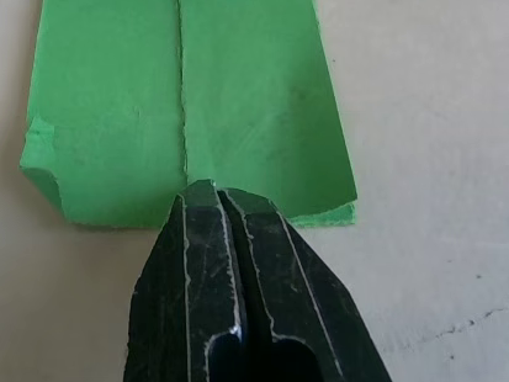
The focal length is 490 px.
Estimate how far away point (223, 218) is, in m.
0.076
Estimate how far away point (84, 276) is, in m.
0.098
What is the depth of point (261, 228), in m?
0.074
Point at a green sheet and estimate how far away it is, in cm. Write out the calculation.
Pixel: (169, 83)
Edges: (30, 92), (318, 33)
Apparent size = √((318 - 30)² + (92 - 33)²) = 294 px
Real size ≈ 7.3 cm
Distance = focal length × real size / apparent size = 490 × 7.3 / 294 = 12.2 cm
